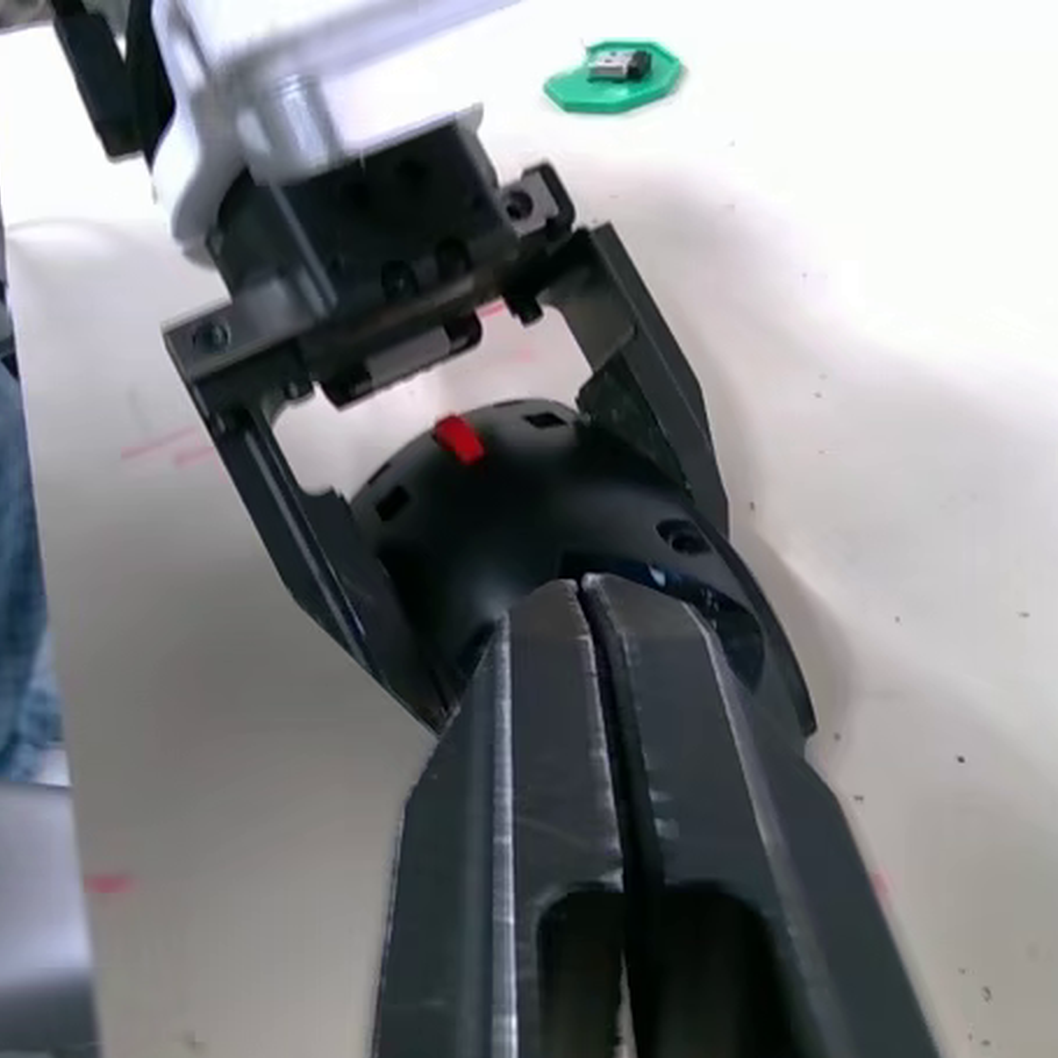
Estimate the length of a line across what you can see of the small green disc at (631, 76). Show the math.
Physical span ≈ 4.6 cm
Edge pixels: (554, 76), (680, 76)
Span in pixels = 680 − 554 = 126 px
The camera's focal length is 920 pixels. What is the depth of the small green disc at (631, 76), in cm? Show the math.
Distance = focal length × physical span ÷ span in pixels = 920 × 4.6 ÷ 126 = 33.6 cm
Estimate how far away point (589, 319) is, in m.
0.194
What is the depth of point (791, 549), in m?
0.189
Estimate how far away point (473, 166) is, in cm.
16.1
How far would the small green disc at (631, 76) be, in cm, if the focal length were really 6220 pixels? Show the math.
Distance = focal length × physical span ÷ span in pixels = 6220 × 4.6 ÷ 126 = 227.1 cm
